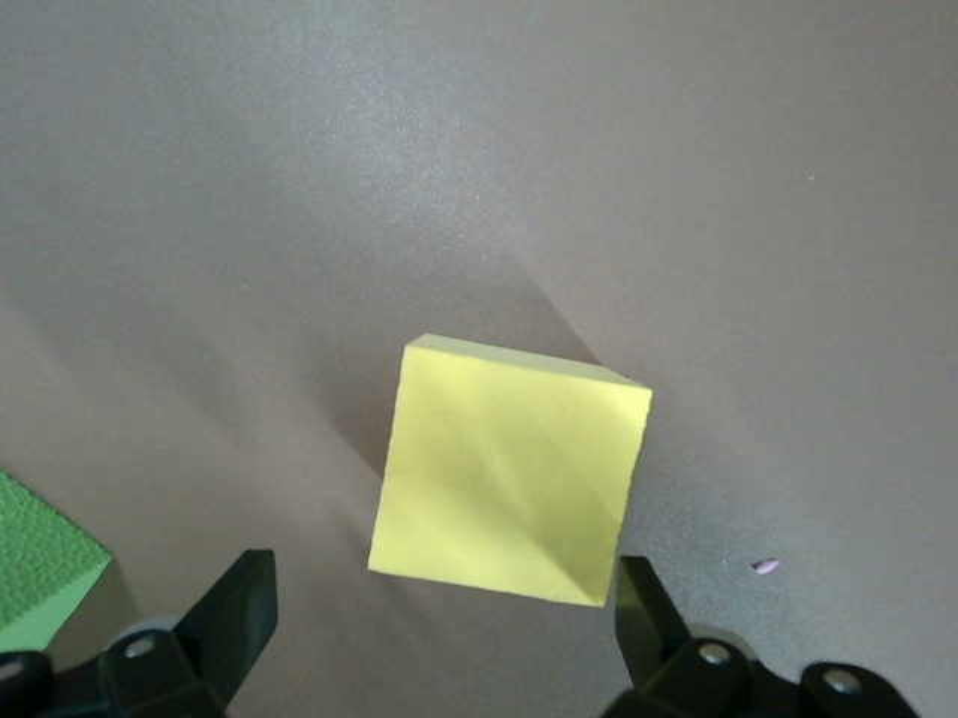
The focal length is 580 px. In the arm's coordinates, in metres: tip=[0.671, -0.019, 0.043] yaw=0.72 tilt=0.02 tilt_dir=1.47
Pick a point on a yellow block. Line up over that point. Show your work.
Yellow block: at (514, 445)
Going straight down, the gripper lands at: (454, 526)
Error right in the picture ≈ 0.019 m
Error up in the picture ≈ 0.043 m
Picture right, in the arm's axes = (cos(yaw), sin(yaw)) = (cos(0.72), sin(0.72)) = (0.752, 0.659)
Picture up, in the arm's axes = (-sin(yaw), cos(yaw)) = (-0.659, 0.752)
Move = error right × picture right + error up × picture up = 0.019 × (0.752, 0.659) + 0.043 × (-0.659, 0.752) = (-0.014, 0.045) m
New position = tip + move = (0.671, -0.019) + (-0.014, 0.045) = (0.657, 0.026) m
Length of the move = √((-0.014)² + 0.045²) = 0.047 m
Lined up to begin with (within 0.02 m)? 0.047 ≥ 0.02, so no
